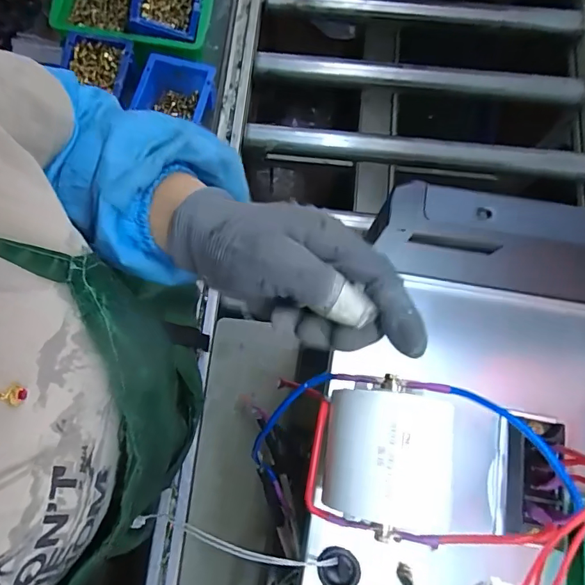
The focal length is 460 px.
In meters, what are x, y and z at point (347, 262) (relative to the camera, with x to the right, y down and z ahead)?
(0.027, -0.016, 0.242)

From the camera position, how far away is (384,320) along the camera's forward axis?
0.793ft

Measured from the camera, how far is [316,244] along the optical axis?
0.797 feet

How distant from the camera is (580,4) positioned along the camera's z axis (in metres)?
0.937

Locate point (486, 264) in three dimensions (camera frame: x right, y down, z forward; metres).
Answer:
(0.131, -0.019, 0.332)

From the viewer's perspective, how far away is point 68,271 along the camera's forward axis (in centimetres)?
23.7

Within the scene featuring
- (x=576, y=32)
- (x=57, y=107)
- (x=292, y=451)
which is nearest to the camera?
(x=57, y=107)

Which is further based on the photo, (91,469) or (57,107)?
(57,107)

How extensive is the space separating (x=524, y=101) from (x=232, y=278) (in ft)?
2.847

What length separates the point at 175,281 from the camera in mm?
329

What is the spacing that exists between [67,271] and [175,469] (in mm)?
327

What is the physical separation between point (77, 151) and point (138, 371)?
156 mm

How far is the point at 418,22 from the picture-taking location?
36.53 inches

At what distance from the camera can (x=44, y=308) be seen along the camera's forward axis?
0.737 ft

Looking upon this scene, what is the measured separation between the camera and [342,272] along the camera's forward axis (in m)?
0.244

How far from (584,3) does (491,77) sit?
26.0cm

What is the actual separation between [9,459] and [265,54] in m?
0.807

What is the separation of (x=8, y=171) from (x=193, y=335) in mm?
352

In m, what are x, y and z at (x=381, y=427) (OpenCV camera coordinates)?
(0.050, 0.078, 0.275)

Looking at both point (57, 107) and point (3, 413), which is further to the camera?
point (57, 107)

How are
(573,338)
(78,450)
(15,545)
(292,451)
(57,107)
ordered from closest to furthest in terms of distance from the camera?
(15,545) < (78,450) < (57,107) < (573,338) < (292,451)

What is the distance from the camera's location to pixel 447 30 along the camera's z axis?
0.961 meters

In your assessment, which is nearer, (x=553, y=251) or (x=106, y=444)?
(x=106, y=444)
